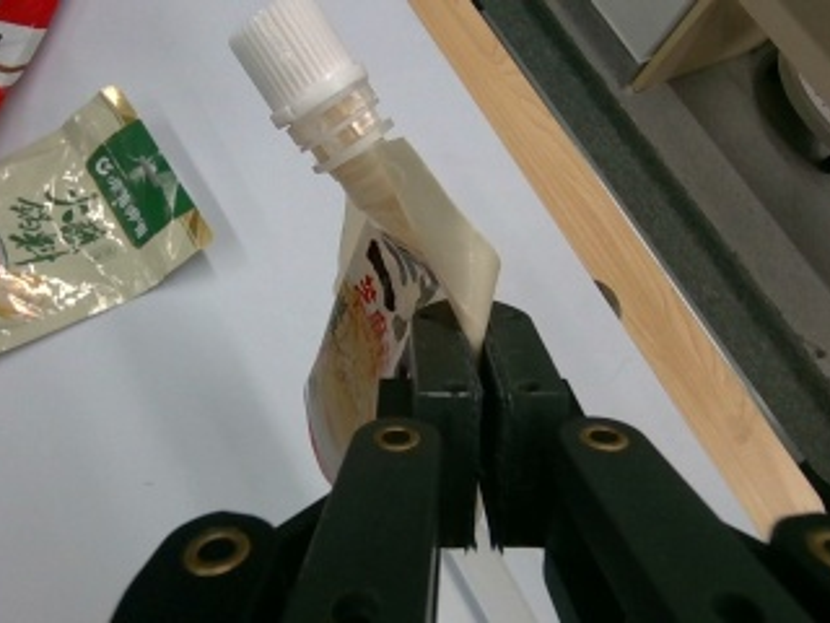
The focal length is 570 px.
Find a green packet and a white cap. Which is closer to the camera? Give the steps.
Green packet: pixel (29, 245), depth ~ 33.8 cm
White cap: pixel (289, 50), depth ~ 9.4 cm
Depths: 9.4 < 33.8
Closer: white cap
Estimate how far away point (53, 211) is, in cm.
35.4
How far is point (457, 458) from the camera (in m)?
0.08
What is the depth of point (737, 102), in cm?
160.9
